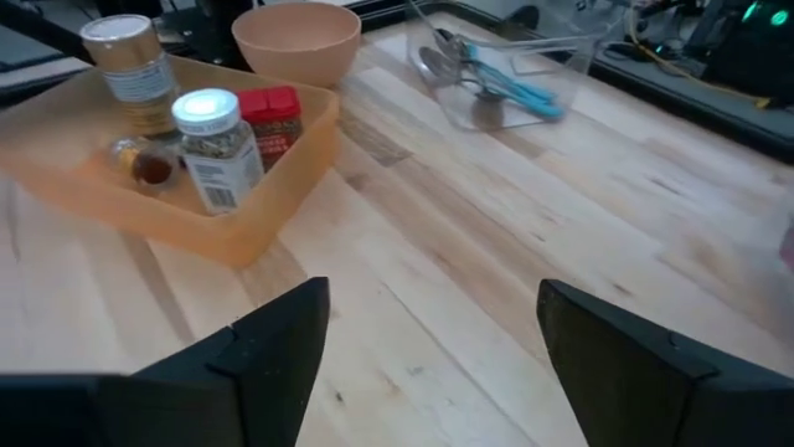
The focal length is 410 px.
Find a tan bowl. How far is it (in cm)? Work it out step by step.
Position in the image: (299, 37)
Endpoints: (232, 27), (355, 51)
Size in pixels = √((355 - 232)² + (51 - 27)²) = 125 px
True size ≈ 15.0 cm
Distance from the camera = focal length × true size / size in pixels = 410 × 15.0 / 125 = 49.2 cm
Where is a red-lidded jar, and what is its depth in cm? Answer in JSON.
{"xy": [268, 104], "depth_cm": 34.0}
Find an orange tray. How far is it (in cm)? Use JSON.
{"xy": [62, 128], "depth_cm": 40.2}
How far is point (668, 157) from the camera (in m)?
0.449
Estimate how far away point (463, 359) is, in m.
0.280
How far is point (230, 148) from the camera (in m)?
0.298
